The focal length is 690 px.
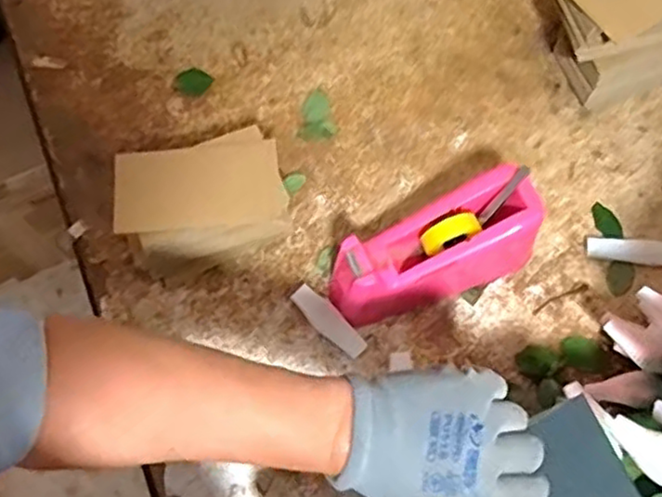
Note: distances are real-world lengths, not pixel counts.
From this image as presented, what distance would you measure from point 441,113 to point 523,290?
21.4 centimetres

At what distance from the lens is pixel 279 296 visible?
68.7cm

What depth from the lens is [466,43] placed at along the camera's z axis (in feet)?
2.56

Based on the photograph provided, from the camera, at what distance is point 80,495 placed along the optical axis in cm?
125.0

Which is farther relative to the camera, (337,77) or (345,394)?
(337,77)

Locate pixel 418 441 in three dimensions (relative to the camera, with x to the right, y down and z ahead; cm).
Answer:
(5.2, 11.5, 41.0)

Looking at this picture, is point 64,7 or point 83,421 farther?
point 64,7

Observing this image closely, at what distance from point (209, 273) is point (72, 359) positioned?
1.045 feet

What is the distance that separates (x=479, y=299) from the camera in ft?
2.23

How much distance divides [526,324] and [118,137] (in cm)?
46.4

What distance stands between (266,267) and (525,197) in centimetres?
26.2

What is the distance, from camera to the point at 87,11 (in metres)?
0.79

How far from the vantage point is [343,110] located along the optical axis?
2.476ft

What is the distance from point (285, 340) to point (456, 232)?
195 millimetres

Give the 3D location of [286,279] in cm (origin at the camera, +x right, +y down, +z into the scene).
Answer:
(-4.4, 3.1, 69.6)

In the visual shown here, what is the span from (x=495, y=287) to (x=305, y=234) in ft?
0.65

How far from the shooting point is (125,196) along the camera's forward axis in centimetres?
62.1

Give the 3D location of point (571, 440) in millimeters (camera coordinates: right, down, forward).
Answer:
(167, 133, 472)

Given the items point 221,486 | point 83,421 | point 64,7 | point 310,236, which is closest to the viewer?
point 83,421

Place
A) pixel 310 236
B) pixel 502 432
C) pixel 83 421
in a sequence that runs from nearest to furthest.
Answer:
pixel 83 421 < pixel 502 432 < pixel 310 236

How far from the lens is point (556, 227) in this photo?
704mm

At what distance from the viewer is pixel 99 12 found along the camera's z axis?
2.597 feet

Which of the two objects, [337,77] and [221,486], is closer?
[221,486]
